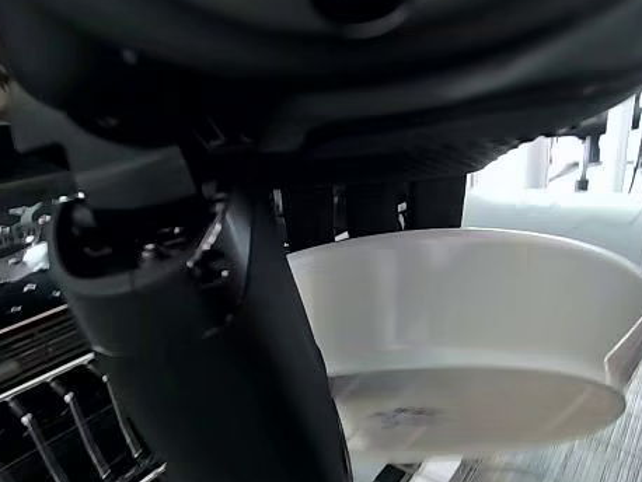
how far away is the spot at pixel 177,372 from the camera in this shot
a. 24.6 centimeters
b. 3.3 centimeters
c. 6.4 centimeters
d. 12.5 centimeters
c
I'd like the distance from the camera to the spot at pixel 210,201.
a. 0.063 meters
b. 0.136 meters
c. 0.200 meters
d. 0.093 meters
a
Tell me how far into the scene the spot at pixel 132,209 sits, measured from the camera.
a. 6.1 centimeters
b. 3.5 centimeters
a
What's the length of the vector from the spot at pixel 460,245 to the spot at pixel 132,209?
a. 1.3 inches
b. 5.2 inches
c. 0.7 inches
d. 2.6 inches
d
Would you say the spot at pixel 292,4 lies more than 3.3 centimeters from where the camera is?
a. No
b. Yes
b
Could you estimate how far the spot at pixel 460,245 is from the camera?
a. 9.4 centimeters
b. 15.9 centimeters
a
